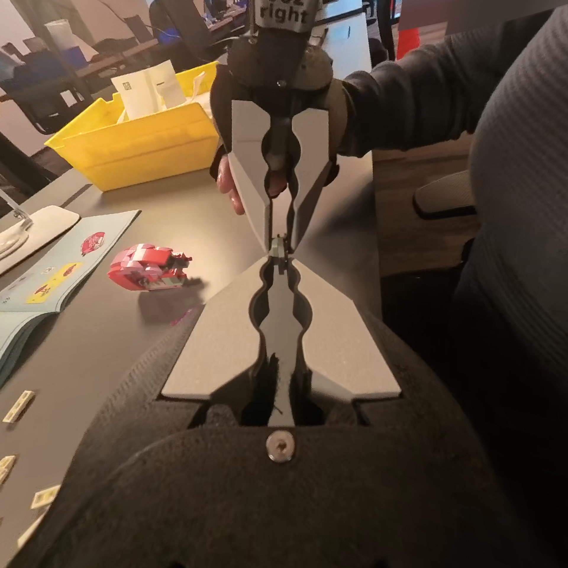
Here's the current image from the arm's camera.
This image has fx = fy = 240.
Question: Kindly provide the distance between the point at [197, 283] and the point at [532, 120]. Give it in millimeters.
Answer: 273 mm.

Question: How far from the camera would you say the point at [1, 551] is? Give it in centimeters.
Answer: 14.5 cm.

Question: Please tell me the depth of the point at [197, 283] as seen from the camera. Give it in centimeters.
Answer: 25.7 cm.

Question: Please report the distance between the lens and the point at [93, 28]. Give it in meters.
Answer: 3.355 m.

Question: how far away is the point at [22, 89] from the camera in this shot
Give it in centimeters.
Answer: 170.5 cm.

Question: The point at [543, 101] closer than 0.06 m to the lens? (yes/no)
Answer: No.

